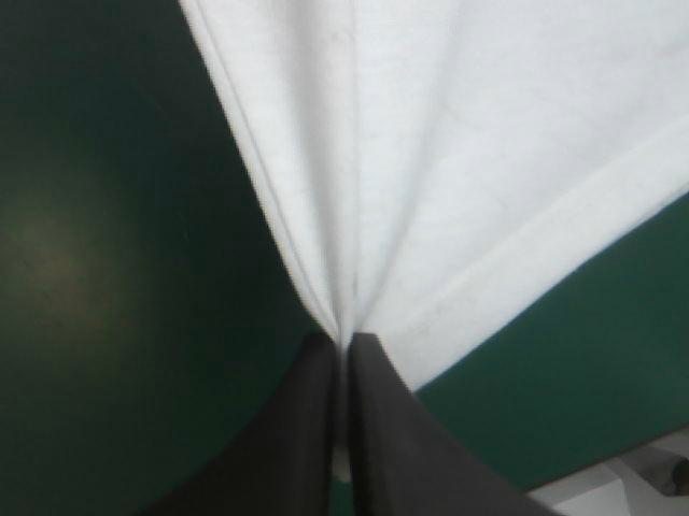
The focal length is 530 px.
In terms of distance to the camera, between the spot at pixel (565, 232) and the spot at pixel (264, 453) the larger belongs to the spot at pixel (565, 232).
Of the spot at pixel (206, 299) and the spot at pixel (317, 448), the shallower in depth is the spot at pixel (317, 448).
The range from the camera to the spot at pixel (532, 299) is 21 centimetres.
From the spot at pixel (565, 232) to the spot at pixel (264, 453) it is 17 centimetres.
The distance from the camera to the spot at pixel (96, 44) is 18 centimetres.
